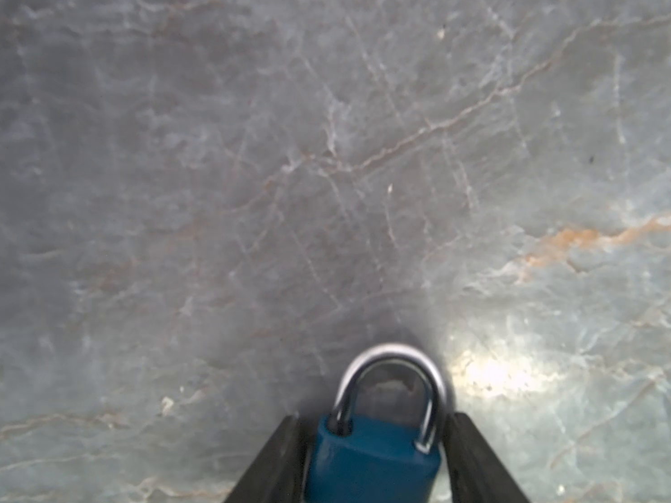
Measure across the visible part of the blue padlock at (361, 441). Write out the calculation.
True span ≈ 3.7 cm
Edges: (317, 433), (440, 457)
Apparent span = √((440 - 317)² + (457 - 433)²) = 125 px
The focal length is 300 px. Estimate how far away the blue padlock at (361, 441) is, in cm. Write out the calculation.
Distance from the camera = focal length · true span / apparent span = 300 · 3.7 / 125 = 8.9 cm
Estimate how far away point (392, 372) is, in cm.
9.6
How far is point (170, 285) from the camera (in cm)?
8.9
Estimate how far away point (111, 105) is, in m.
0.080
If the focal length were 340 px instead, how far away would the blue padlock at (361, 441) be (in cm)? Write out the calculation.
Distance from the camera = focal length · true span / apparent span = 340 · 3.7 / 125 = 10.1 cm
